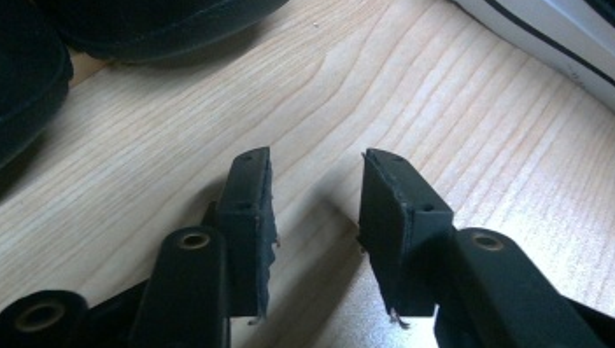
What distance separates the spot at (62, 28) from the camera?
10.5 centimetres
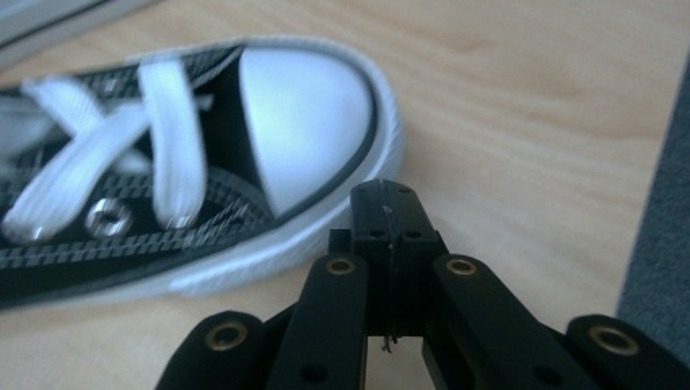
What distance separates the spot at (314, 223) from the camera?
10.9 centimetres
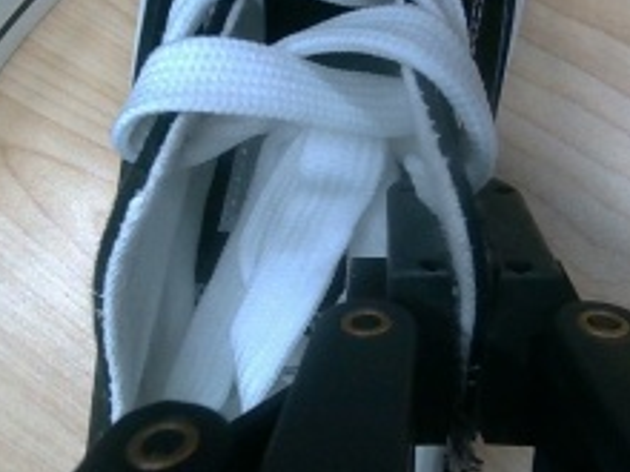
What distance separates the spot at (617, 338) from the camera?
6.8 centimetres
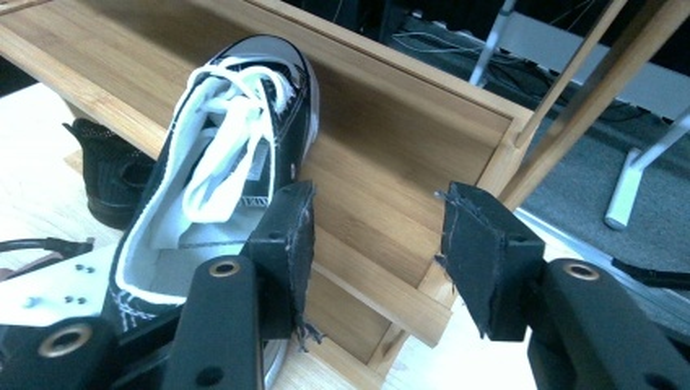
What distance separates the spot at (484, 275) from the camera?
8.1 centimetres
